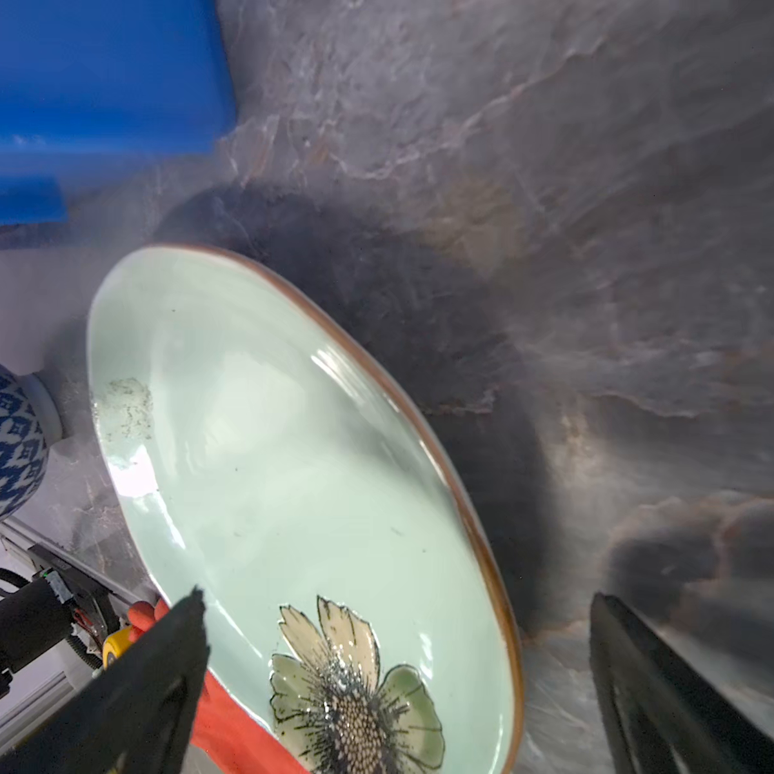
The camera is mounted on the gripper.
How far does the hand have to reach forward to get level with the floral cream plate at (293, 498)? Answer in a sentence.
The remaining forward travel before the fingers are even with the floral cream plate is 54 mm.
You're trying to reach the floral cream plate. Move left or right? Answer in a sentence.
The floral cream plate is positioned to the gripper's left.
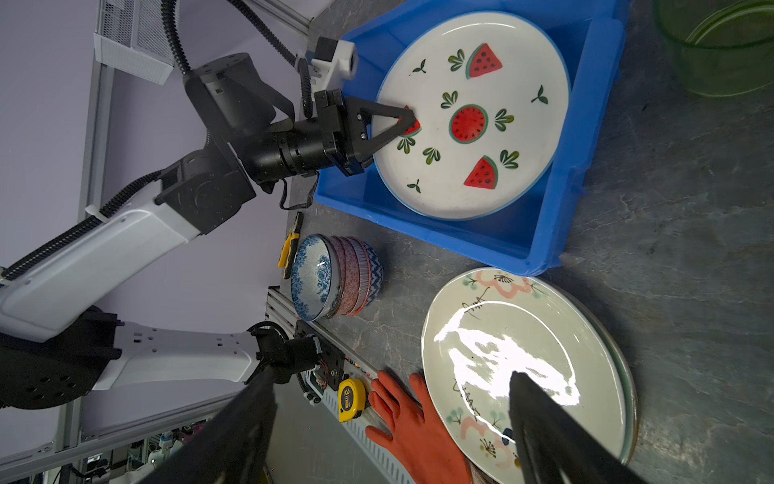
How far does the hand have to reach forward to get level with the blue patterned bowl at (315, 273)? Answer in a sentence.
The remaining forward travel before the fingers are even with the blue patterned bowl at (315, 273) is 308 mm.
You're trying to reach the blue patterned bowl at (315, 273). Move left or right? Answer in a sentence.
The blue patterned bowl at (315, 273) is positioned to the gripper's left.
